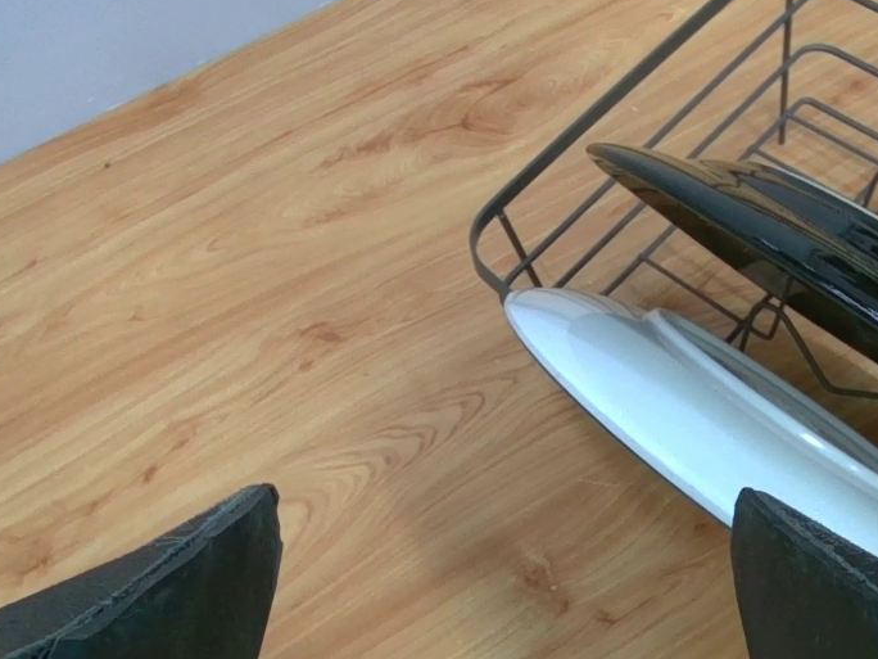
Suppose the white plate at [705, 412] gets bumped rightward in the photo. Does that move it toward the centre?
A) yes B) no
B)
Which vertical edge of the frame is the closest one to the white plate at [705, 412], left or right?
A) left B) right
B)
